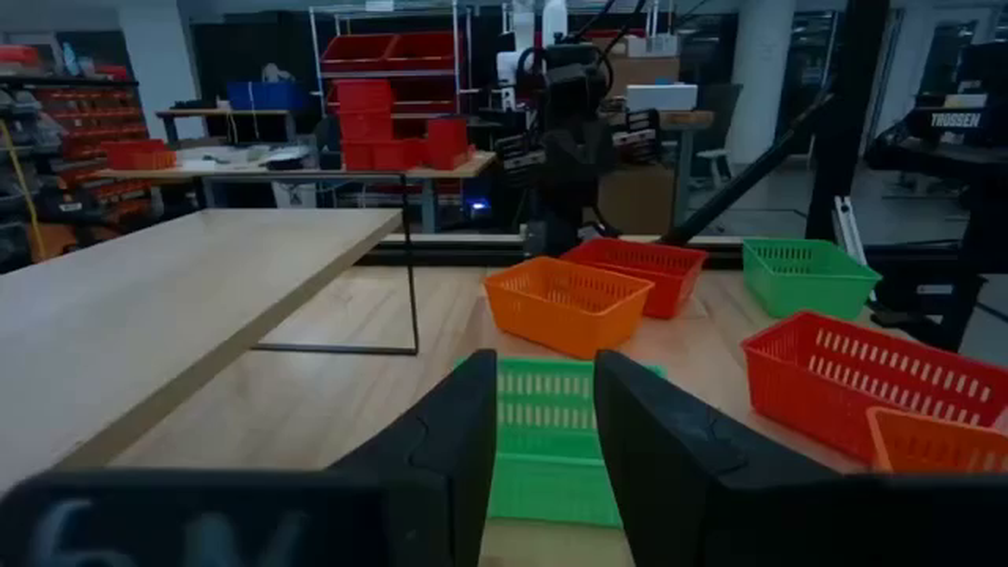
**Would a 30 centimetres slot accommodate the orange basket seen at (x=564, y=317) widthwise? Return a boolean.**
true

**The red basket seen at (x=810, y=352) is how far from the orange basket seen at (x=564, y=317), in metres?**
It's about 0.231 metres.

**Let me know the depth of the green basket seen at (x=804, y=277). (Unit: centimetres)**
57.8 centimetres or so.

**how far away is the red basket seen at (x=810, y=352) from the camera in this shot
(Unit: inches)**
18.6 inches, roughly.

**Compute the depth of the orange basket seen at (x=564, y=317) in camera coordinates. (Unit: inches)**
The camera is 19.8 inches from the orange basket seen at (x=564, y=317).

